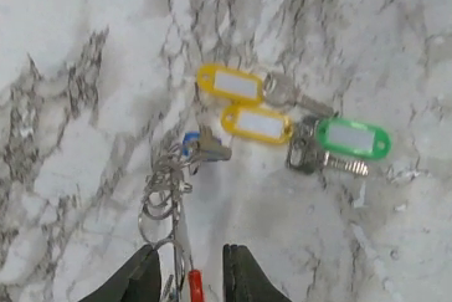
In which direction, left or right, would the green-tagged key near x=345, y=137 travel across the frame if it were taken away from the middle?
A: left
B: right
B: right

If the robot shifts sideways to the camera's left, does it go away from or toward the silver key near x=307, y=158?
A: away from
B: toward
A: away from

